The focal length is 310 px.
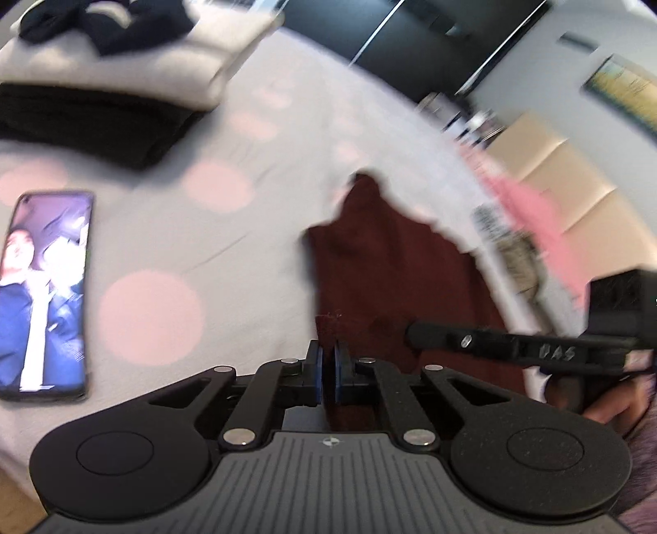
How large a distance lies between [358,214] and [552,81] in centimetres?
229.8

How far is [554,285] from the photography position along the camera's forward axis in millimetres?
612

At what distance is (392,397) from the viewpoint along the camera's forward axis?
7.9 centimetres

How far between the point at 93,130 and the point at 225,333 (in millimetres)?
209

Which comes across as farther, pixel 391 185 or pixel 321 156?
pixel 391 185

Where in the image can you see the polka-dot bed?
[288, 136]

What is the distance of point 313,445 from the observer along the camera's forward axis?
2.23 inches

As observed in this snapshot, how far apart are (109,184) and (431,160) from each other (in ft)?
2.746

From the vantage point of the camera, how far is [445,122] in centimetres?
178.4

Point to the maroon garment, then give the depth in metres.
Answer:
(394, 263), 0.353 metres

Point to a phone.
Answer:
(45, 292)

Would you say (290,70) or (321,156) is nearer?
(321,156)

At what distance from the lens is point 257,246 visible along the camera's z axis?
0.265m

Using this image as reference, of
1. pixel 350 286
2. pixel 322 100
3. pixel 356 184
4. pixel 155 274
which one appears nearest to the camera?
pixel 155 274

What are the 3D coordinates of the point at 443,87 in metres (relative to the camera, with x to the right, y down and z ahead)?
(0.974, -1.609, 2.164)

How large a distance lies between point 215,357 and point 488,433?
17.5cm

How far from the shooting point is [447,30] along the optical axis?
1763 mm

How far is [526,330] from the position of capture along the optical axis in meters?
0.531

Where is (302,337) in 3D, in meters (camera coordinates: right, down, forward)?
(-0.022, 0.050, 0.237)

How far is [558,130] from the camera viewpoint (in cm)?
137.5
